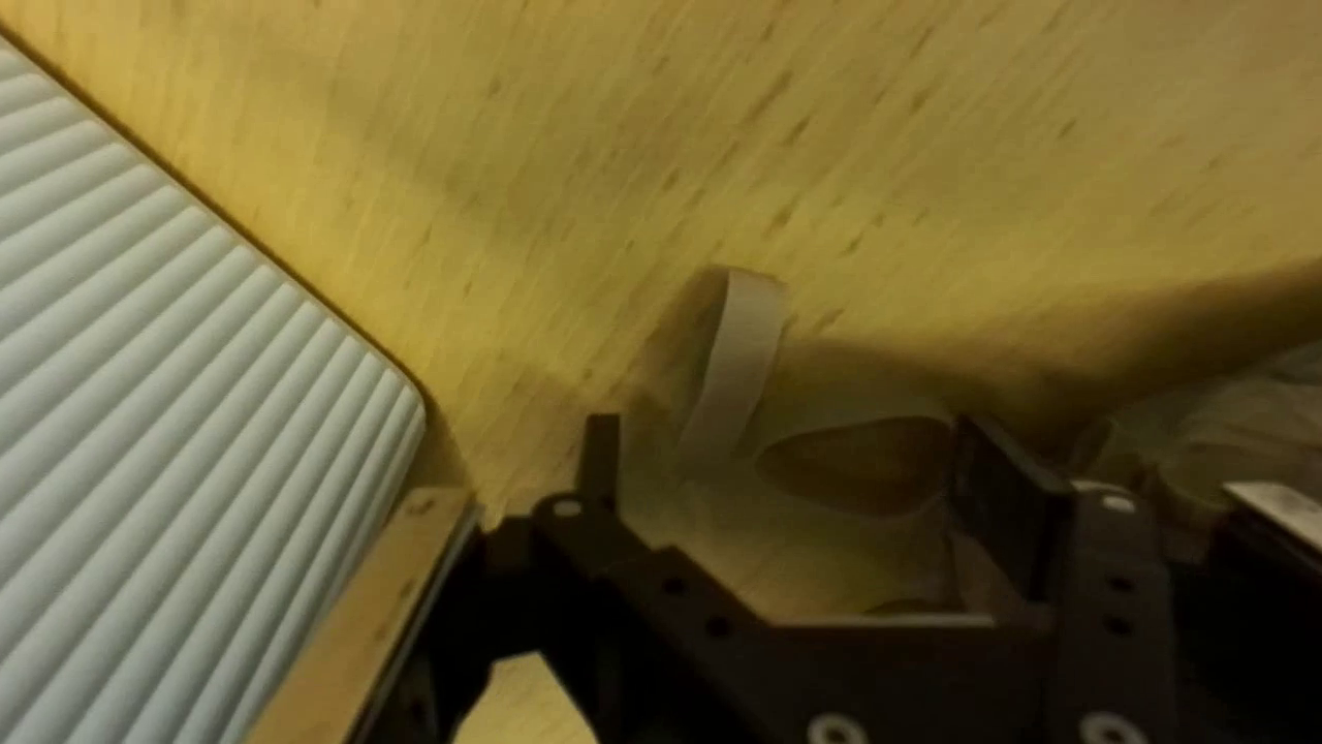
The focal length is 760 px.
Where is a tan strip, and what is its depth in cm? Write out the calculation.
Pixel: (735, 362)
Edge pixels: (707, 367), (764, 384)
Size in pixels = sqrt((764 - 707)^2 + (384 - 367)^2) = 59 px
Real size: about 1.4 cm
Distance from the camera = focal length * real size / size in pixels = 760 * 1.4 / 59 = 18.0 cm
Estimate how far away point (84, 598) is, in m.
0.114
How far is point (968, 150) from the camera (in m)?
0.146
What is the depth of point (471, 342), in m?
0.189
